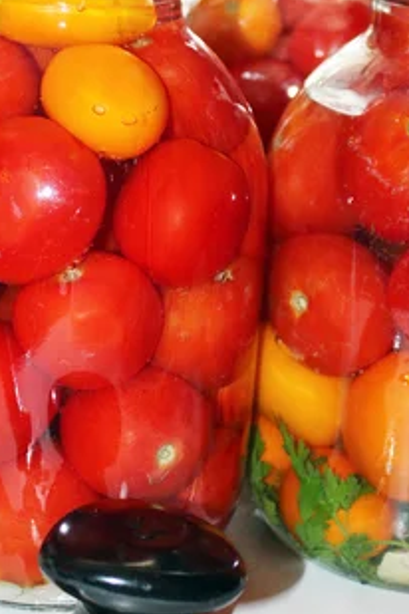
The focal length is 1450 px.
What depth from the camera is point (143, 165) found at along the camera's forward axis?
2.00 ft

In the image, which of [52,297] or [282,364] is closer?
[52,297]

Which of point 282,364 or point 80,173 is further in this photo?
point 282,364

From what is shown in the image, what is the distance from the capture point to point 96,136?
1.96 feet

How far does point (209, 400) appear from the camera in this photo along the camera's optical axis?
66cm

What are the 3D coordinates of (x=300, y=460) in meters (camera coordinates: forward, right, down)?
(0.70, 0.05, 0.07)

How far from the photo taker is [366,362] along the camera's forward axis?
676 millimetres

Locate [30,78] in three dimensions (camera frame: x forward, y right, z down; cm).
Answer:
(61, -7, -10)

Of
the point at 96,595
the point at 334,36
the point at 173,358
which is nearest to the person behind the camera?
the point at 96,595

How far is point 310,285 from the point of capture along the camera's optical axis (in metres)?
0.68

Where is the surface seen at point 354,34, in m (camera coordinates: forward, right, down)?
(0.84, 0.09, -0.16)

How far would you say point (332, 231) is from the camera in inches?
26.8

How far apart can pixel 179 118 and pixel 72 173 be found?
0.07 metres

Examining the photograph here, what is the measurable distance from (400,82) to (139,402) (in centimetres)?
19

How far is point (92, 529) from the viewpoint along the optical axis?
558mm

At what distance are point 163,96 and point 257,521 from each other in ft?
0.88

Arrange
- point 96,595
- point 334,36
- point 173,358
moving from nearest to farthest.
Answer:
point 96,595 → point 173,358 → point 334,36

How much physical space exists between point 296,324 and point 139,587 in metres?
0.20

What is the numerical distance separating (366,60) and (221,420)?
187 mm

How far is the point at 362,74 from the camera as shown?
69 cm

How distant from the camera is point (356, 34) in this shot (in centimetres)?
83

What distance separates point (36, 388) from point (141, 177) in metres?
0.10
